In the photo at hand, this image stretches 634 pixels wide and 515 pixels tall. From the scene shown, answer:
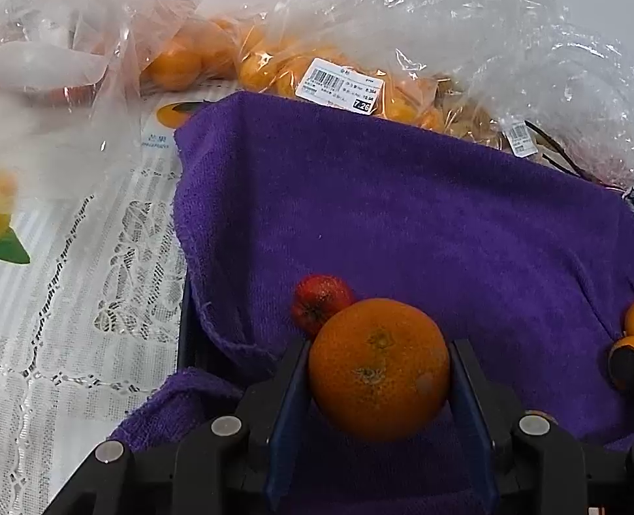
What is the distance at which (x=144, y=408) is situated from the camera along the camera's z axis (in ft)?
0.299

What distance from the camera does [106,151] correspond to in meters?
0.202

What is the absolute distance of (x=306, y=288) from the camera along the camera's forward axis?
150mm

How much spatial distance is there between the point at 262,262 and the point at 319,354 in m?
0.077

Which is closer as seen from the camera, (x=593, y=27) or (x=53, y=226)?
(x=53, y=226)

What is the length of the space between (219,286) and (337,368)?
0.175 ft

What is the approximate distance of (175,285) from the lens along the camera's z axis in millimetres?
162

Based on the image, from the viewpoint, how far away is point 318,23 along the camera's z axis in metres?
0.283

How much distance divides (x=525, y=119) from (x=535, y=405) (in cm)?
25.5

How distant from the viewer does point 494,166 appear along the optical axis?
24.9 cm

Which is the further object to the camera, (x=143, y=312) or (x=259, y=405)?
(x=143, y=312)

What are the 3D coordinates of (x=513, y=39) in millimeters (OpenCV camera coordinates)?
(180, -210, 308)

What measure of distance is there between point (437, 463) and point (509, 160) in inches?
8.20

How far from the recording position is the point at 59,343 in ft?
0.424

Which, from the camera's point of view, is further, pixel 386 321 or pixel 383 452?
pixel 383 452

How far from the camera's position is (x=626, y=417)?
157 mm

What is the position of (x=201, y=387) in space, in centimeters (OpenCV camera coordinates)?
(-3.1, 3.4, 9.9)

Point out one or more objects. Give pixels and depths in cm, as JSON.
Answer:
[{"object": "small red fruit", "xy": [320, 301], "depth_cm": 14.8}]
